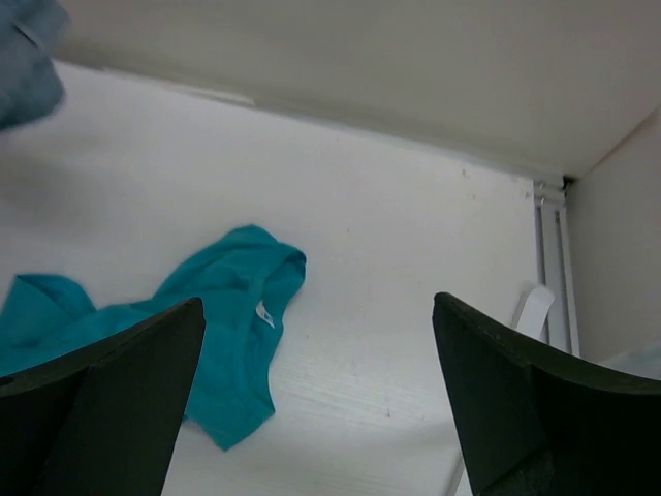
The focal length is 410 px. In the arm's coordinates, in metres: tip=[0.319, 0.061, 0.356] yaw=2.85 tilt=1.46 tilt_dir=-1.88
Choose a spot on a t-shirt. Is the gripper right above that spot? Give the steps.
T-shirt: pixel (227, 331)
Going straight down, the gripper lands at: (289, 442)
Error right in the image ≈ -0.070 m
Error up in the image ≈ 0.098 m
Image right, in the arm's axes = (cos(yaw), sin(yaw)) = (cos(2.85), sin(2.85)) = (-0.958, 0.287)
Image up, in the arm's axes = (-sin(yaw), cos(yaw)) = (-0.287, -0.958)
Move = error right · image right + error up · image up = -0.070 · (-0.958, 0.287) + 0.098 · (-0.287, -0.958) = (0.039, -0.114) m
Goal = tip + move = (0.319, 0.061) + (0.039, -0.114) = (0.358, -0.053) m
Length of the move = √(0.039² + (-0.114)²) = 0.120 m
Lined up (within 0.02 m)? 0.120 ≥ 0.02, so no
